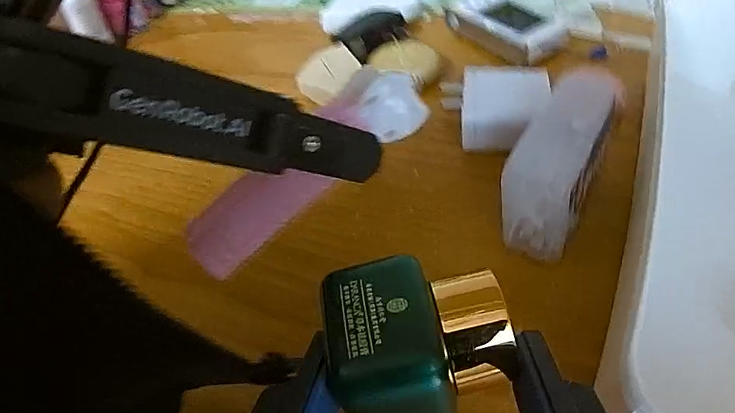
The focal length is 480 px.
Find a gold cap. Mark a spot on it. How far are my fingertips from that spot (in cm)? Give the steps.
Where the fingertips would meet: pixel (433, 352), depth ≈ 12.9 cm
Gold cap: pixel (471, 307), depth ≈ 11.0 cm
Ahead = object depth − fingertip depth = 11.0 − 12.9 = -1.9 cm
Right of the fingertips ≈ 0.9 cm
Down from the fingertips ≈ -1.6 cm
Total distance = √(ahead² + right² + down²) = √((-1.9)² + 0.9² + (-1.6)²) = 2.6 cm
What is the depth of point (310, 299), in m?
0.246
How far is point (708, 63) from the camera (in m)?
0.318
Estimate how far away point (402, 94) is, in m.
0.182
